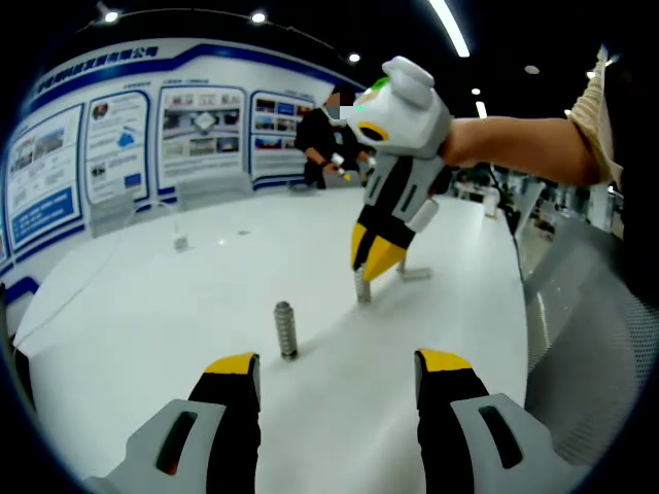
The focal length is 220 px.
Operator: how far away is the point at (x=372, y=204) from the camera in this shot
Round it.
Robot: 21 centimeters
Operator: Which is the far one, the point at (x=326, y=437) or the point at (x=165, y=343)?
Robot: the point at (x=165, y=343)
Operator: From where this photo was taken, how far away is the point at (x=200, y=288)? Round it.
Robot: 27 centimeters
